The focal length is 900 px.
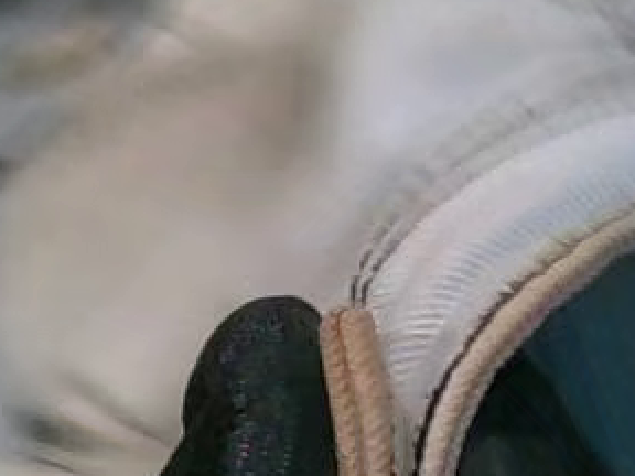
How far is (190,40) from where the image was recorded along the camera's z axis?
33.0cm

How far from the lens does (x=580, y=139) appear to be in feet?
0.311

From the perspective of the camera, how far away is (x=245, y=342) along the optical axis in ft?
0.245

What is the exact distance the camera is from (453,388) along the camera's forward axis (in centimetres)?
6.7

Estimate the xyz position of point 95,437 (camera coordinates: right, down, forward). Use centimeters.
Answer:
(-6.7, 6.0, 26.4)

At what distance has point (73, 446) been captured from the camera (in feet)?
0.884

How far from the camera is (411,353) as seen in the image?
73 mm

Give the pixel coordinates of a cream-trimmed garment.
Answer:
[550,186]

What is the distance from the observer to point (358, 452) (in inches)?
2.59

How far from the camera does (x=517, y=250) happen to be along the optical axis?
3.08 inches

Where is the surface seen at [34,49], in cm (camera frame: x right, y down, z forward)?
(-25.4, -16.8, 79.8)
